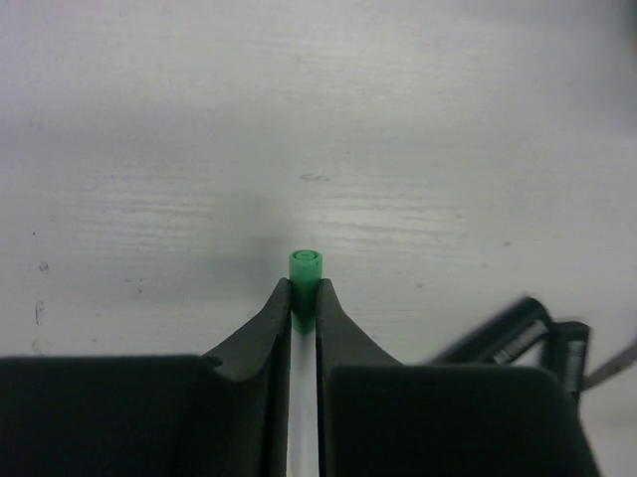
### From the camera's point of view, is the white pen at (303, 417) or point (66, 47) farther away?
the white pen at (303, 417)

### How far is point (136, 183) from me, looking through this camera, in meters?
0.161 m

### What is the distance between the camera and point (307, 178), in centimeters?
17.2 cm

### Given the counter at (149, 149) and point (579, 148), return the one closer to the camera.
the counter at (149, 149)

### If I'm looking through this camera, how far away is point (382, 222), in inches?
7.3 in

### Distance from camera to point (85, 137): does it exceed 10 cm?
yep

